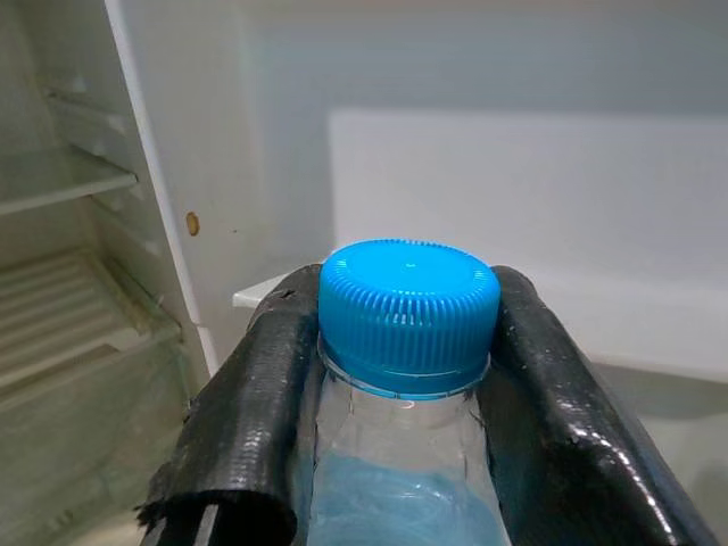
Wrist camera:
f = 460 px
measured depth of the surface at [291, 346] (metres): 0.069
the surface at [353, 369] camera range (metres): 0.070
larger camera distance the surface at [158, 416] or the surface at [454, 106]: surface at [158, 416]
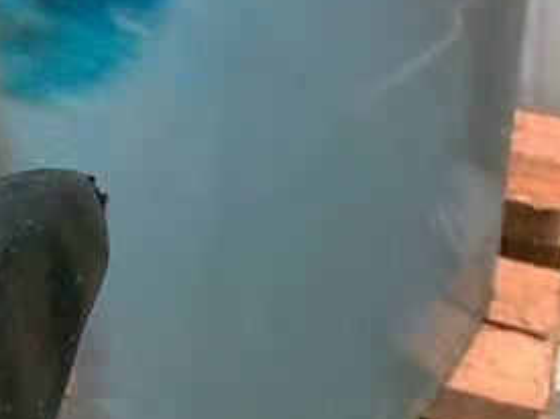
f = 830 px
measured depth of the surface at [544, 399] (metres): 0.779
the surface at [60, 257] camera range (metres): 0.088
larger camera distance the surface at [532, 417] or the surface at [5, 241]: surface at [532, 417]
